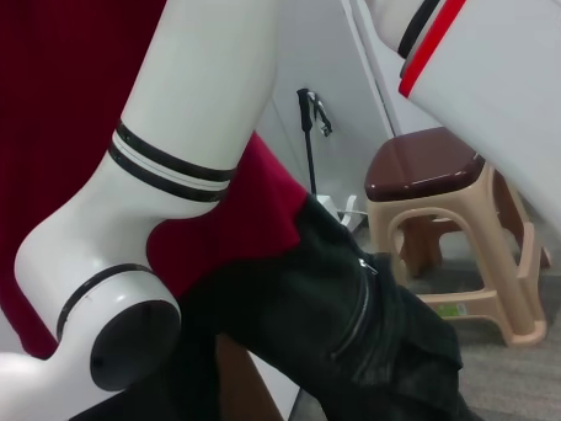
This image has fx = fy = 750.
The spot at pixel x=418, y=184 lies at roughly 1.73 metres from the camera.
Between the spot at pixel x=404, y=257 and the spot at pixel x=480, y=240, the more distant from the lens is the spot at pixel x=404, y=257.
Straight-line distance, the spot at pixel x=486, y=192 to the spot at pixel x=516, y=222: 0.27 metres.
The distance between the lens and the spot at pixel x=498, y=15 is 0.30 metres.
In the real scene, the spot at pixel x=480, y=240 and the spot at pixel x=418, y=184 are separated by 0.18 metres, point to point.
